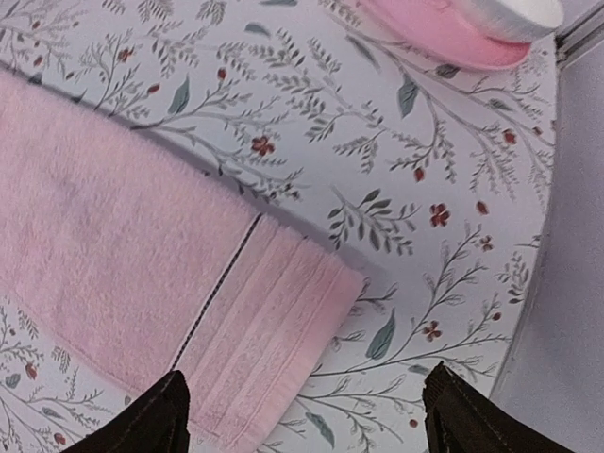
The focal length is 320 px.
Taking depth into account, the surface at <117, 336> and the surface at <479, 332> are 24.8 cm apart.
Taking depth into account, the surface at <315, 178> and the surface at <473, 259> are 12.5 cm apart.
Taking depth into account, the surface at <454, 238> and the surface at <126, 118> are 24.3 cm apart.
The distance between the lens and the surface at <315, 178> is 20.1 cm.
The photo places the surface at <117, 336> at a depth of 17.5 cm.
